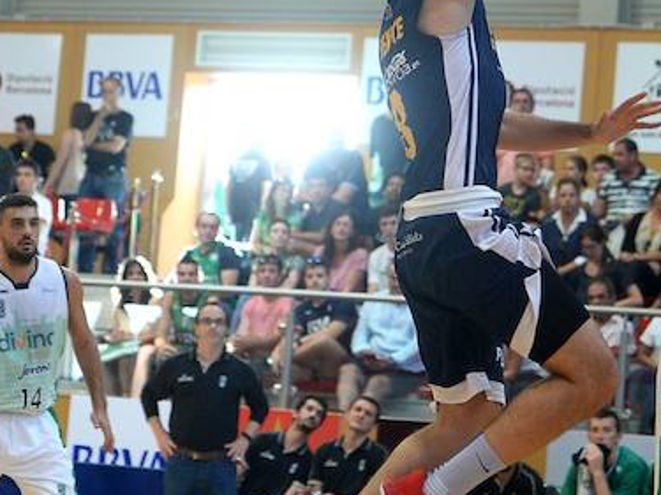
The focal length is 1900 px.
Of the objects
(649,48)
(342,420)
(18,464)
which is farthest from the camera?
(649,48)

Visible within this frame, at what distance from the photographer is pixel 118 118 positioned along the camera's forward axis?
19.2 meters

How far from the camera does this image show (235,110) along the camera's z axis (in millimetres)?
20534

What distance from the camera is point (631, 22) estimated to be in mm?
18578

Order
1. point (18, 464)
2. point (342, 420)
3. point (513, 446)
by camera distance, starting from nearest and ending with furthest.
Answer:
point (513, 446)
point (18, 464)
point (342, 420)

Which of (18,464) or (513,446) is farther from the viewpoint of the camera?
(18,464)

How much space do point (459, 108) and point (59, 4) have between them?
16032 mm

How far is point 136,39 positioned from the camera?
67.6 ft

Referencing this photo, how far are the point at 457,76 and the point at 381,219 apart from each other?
982 centimetres

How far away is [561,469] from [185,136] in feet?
28.9

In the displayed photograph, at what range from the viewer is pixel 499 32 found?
18.9m

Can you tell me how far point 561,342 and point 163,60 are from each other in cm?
1514

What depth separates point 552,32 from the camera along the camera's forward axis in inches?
732

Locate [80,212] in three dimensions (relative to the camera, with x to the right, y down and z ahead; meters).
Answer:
(-2.36, -0.34, 18.28)

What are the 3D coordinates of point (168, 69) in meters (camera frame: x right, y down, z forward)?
(-1.73, -1.90, 20.43)

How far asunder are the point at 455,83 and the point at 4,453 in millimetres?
4453

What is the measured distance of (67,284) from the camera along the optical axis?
9.78 m

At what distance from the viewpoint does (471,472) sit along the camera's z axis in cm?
585

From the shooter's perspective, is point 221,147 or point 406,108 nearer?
point 406,108

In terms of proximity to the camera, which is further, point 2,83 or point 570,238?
point 2,83

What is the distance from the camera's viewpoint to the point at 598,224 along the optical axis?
47.1 ft

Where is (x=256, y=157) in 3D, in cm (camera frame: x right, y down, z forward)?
(-71, -86, 1828)

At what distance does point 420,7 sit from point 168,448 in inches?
295
